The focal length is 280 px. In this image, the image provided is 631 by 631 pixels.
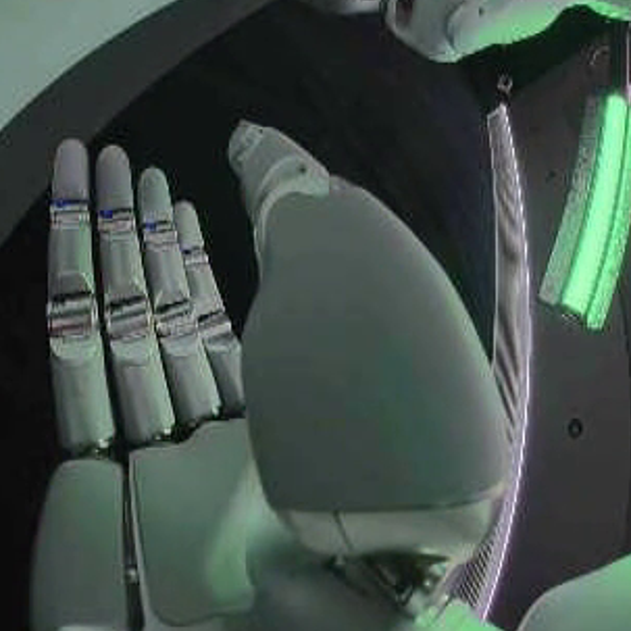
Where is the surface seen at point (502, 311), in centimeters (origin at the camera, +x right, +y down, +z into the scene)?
(109.8, 2.2, 149.1)

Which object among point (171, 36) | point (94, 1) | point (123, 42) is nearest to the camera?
point (94, 1)

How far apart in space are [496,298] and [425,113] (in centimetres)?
94.6

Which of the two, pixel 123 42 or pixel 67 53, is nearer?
pixel 67 53

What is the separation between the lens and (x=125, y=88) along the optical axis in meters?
0.219

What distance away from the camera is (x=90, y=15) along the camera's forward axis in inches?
4.09

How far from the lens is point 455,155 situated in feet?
4.733

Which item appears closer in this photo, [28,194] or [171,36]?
[28,194]

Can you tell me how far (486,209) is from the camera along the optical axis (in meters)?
1.615

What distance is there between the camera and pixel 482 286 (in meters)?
1.421

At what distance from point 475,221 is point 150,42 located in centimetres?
169.9

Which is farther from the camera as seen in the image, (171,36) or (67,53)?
(171,36)

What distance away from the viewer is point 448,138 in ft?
4.692

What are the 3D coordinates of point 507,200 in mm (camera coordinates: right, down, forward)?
(1373, -573, 1698)

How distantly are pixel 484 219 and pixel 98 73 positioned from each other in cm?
190.4

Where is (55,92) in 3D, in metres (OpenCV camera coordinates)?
(-0.200, -0.132, 0.127)

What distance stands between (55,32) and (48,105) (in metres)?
0.065

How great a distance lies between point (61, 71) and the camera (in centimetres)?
11.4

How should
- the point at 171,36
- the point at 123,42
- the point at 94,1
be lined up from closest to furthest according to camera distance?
the point at 94,1 → the point at 123,42 → the point at 171,36

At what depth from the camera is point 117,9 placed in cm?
12.3

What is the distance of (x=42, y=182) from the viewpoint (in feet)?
0.589

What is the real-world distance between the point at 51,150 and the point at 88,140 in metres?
0.061
